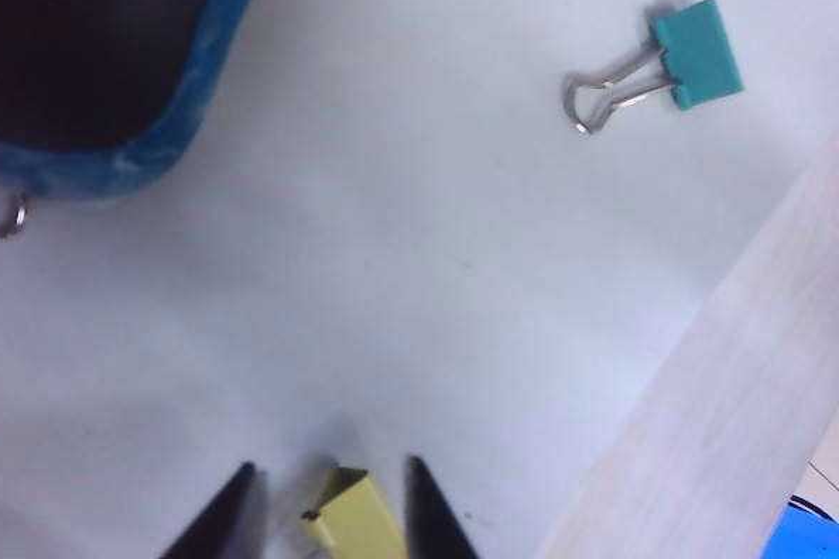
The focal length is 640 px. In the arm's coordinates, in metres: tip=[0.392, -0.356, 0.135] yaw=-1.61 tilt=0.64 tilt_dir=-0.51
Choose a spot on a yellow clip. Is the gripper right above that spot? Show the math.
Yellow clip: at (355, 521)
Going straight down, the gripper lands at: (285, 404)
Error right in the image ≈ 0.015 m
Error up in the image ≈ -0.023 m
Image right, in the arm's axes = (cos(yaw), sin(yaw)) = (cos(-1.61), sin(-1.61)) = (-0.039, -0.999)
Image up, in the arm's axes = (-sin(yaw), cos(yaw)) = (0.999, -0.039)
Move = error right × image right + error up × image up = 0.015 × (-0.039, -0.999) + (-0.023) × (0.999, -0.039) = (-0.024, -0.014) m
New position = tip + move = (0.392, -0.356) + (-0.024, -0.014) = (0.368, -0.370) m
Distance to move = √((-0.024)² + (-0.014)²) = 0.028 m
Lined up (within 0.02 m)? 0.028 ≥ 0.02, so no
